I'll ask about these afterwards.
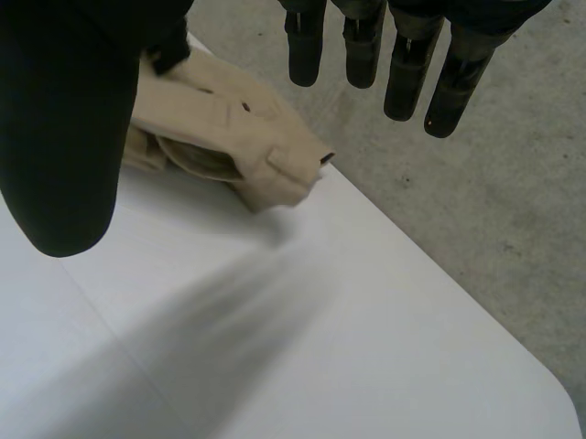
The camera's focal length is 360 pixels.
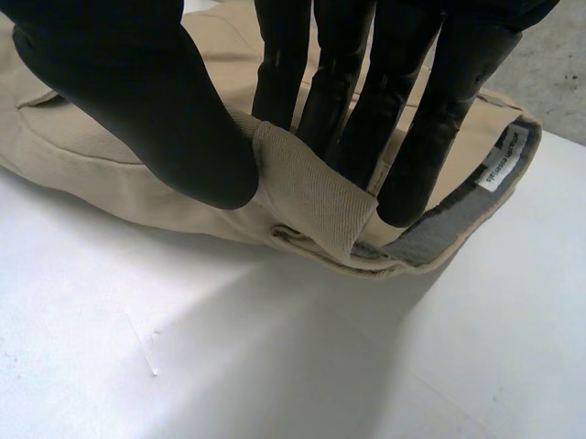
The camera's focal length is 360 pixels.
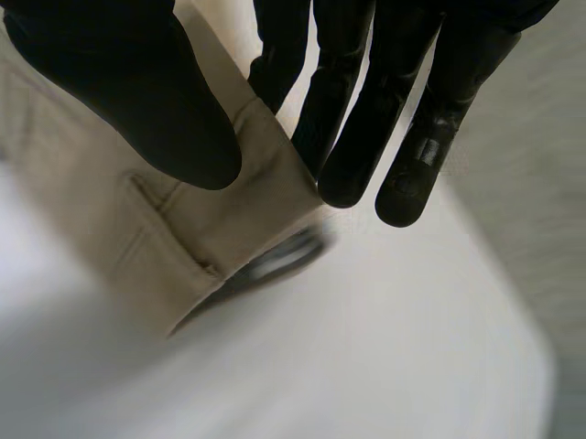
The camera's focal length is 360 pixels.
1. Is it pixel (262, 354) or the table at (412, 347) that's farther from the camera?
table at (412, 347)
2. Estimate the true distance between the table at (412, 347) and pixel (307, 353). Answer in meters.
0.157
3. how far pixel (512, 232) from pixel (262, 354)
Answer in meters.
0.533
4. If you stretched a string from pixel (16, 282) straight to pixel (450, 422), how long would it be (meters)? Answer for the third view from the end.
0.439
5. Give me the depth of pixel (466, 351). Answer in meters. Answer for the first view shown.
0.513
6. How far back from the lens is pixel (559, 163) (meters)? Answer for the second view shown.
0.445
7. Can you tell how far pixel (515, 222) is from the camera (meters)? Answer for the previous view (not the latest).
0.273
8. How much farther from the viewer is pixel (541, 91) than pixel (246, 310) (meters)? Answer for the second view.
0.358
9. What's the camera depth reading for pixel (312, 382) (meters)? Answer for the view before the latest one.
0.150
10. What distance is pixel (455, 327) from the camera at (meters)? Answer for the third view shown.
0.497
